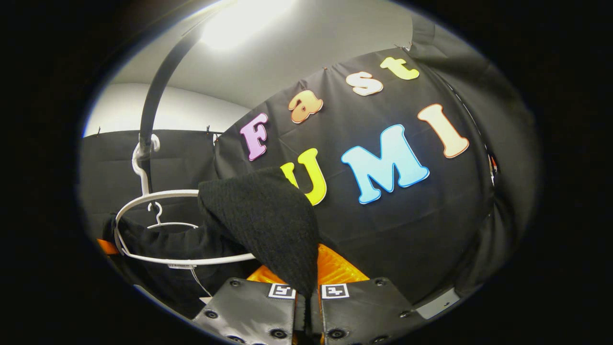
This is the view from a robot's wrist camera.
1. Is the point at [316, 64] or is the point at [421, 194] the farther one from the camera?
point at [316, 64]
2. which one is more distant the point at [340, 118] or the point at [205, 117]
point at [205, 117]
3. Between the point at [300, 169] and the point at [382, 149], what's closest to the camera?
point at [382, 149]
